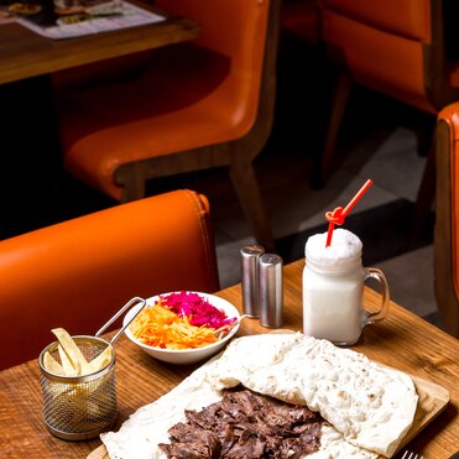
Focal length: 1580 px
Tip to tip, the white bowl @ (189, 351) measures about 0.4 feet.
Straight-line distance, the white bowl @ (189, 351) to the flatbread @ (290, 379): 0.6 feet.
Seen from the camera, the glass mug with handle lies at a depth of 6.4 feet.
